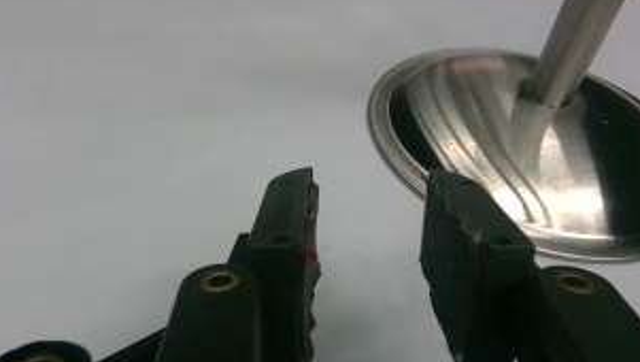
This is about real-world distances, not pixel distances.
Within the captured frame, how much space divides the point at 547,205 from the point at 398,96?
81 millimetres

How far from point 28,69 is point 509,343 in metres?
0.230

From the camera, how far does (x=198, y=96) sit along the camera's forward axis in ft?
0.685

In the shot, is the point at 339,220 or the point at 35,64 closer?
the point at 339,220

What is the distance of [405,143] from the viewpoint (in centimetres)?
18.7

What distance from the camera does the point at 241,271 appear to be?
73 mm

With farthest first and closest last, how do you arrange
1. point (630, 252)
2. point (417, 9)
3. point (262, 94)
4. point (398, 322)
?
point (417, 9), point (262, 94), point (630, 252), point (398, 322)

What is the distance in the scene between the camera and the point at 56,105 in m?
0.196

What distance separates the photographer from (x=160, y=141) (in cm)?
18.4

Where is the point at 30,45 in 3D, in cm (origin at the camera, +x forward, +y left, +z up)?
(23.0, 14.3, 6.7)

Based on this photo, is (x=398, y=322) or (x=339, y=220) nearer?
(x=398, y=322)

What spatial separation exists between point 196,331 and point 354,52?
212mm

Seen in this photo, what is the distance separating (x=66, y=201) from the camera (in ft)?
0.518

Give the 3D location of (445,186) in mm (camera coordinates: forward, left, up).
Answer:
(93, -25, -1)

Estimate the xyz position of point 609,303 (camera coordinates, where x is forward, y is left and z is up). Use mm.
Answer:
(64, -41, -17)

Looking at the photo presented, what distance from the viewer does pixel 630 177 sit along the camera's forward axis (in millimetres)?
179

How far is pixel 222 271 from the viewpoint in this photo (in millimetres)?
72

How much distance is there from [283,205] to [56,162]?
125 mm

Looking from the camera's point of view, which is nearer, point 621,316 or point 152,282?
point 621,316

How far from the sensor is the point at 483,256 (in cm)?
7.2

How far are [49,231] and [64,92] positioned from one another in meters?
0.082

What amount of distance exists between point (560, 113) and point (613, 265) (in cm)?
7.7

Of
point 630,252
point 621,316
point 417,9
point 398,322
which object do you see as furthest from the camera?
point 417,9
